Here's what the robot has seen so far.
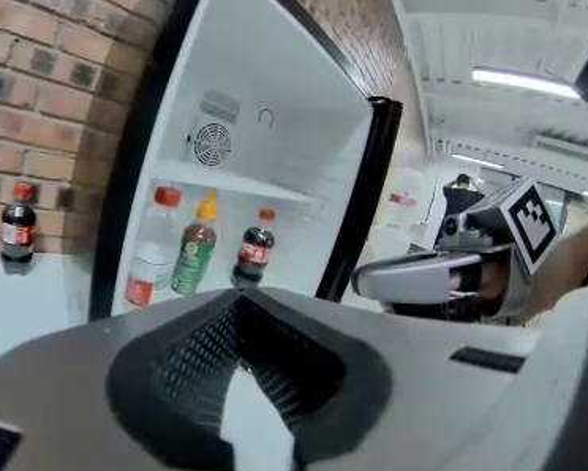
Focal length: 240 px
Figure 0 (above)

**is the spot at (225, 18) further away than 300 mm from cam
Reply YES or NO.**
NO.

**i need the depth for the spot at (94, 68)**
252 mm.

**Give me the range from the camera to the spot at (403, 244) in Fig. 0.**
1718 mm.

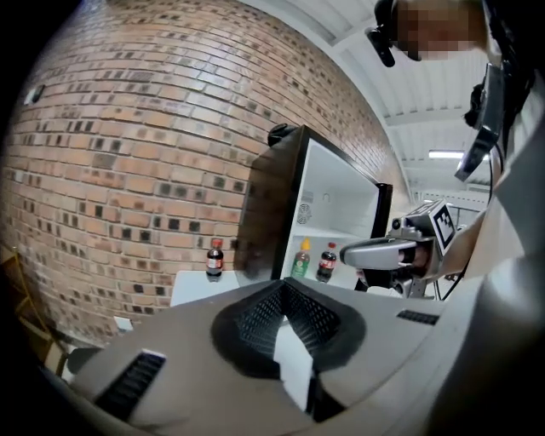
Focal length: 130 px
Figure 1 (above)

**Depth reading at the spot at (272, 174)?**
305 mm.

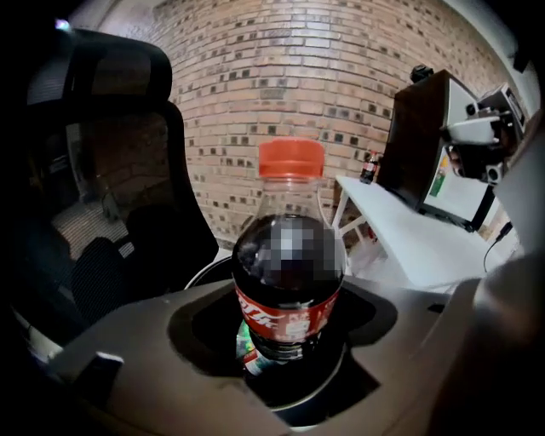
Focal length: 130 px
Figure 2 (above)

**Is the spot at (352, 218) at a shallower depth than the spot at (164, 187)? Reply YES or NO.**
NO.

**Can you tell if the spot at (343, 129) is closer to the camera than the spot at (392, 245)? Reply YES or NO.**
NO.

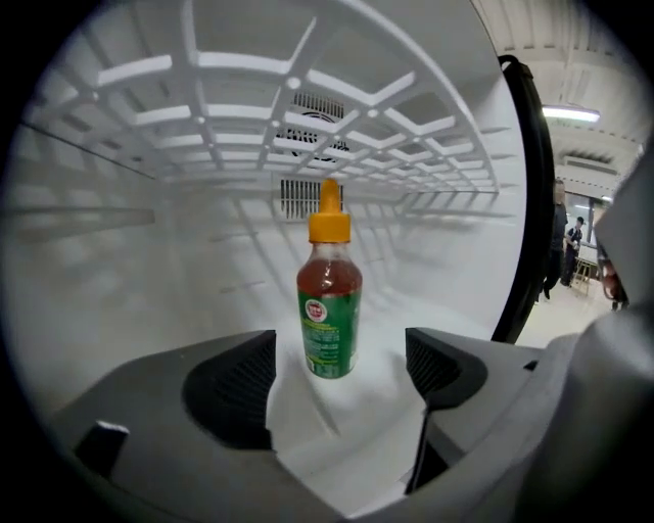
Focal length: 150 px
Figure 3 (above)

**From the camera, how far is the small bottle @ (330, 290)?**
99 mm.

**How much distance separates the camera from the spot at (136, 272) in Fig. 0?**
248 mm.

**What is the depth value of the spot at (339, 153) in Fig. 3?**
103 mm.

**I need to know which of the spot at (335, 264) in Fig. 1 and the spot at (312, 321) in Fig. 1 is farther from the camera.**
The spot at (335, 264) in Fig. 1.

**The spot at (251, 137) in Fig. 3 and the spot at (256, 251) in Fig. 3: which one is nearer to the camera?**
The spot at (251, 137) in Fig. 3.

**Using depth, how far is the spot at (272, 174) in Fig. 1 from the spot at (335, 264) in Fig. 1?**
467 mm.

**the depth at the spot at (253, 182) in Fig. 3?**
146 mm.

